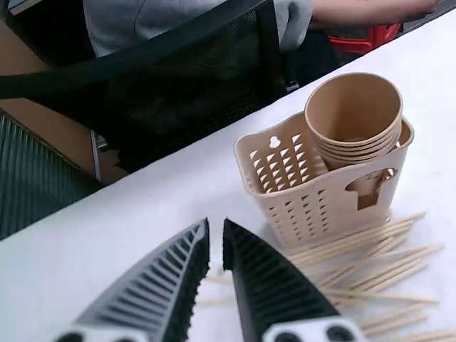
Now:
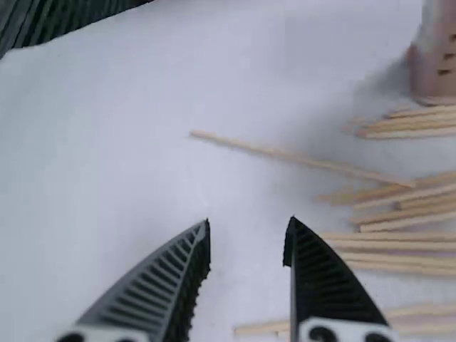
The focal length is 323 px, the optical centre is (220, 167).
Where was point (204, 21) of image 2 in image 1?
[140, 217]
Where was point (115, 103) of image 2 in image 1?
[87, 296]
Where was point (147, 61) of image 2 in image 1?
[105, 255]
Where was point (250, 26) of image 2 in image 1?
[172, 217]
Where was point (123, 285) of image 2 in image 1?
on the gripper
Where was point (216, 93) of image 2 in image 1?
hidden
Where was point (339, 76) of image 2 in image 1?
hidden
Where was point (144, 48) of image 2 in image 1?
[100, 244]
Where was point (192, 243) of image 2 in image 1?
on the gripper
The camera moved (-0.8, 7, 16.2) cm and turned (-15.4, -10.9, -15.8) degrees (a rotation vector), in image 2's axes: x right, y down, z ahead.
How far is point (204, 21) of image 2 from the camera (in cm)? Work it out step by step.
In image 1: (140, 217)
Lens distortion: small
Without the rotation = (140, 217) rotated by (15.4, 10.9, 15.8) degrees = (204, 116)
Parallax in y = 116 − 21 = 95 px
Pixels from centre = 116 − 167 = -51 px
Depth = (focal length × move down − pixels from centre × move ahead) / parallax = (323 × 7 − (-51) × 16.2) / 95 = (2261 − (-826.2)) / 95 = 3087.2 / 95 = 32.5 cm
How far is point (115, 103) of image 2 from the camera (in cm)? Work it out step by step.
In image 1: (87, 296)
Lens distortion: small
Without the rotation = (87, 296) rotated by (15.4, 10.9, 15.8) degrees = (144, 171)
Parallax in y = 171 − 103 = 68 px
Pixels from centre = 171 − 167 = 4 px
Depth = (focal length × move down − pixels from centre × move ahead) / parallax = (323 × 7 − 4 × 16.2) / 68 = (2261 − 64.8) / 68 = 2196.2 / 68 = 32.3 cm
